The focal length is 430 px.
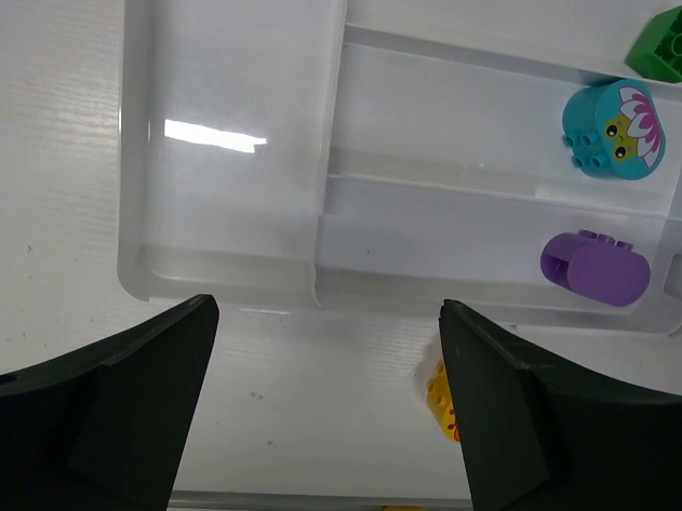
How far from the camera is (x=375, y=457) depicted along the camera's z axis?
0.330 m

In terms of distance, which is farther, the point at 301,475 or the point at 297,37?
the point at 301,475

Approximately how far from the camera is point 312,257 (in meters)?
0.283

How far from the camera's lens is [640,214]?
1.005 feet

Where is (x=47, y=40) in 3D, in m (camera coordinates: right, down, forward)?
(-0.164, -0.120, 0.236)

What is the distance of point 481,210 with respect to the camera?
0.958 ft

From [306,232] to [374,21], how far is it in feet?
0.445

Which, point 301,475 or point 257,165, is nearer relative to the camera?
point 257,165

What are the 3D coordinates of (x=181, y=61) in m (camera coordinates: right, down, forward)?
(-0.093, -0.114, 0.247)

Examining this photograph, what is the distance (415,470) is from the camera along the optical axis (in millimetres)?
338

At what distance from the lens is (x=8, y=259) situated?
0.850 ft

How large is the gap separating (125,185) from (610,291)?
1.015 feet

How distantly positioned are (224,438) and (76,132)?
0.226m

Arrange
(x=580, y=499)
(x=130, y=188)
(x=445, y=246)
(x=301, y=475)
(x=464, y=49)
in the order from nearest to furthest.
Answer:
(x=580, y=499) → (x=130, y=188) → (x=464, y=49) → (x=445, y=246) → (x=301, y=475)

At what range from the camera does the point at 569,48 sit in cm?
27.4

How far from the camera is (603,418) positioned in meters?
0.056

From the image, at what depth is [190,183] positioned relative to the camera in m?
0.263

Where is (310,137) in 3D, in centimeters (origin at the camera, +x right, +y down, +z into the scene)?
(-1.9, -7.4, 26.7)

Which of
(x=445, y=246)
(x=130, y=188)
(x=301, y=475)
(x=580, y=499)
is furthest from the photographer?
(x=301, y=475)

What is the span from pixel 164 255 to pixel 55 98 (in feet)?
0.353

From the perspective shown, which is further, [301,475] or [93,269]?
[301,475]

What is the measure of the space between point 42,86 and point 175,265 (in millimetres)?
125

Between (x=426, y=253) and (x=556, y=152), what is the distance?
11.2 cm
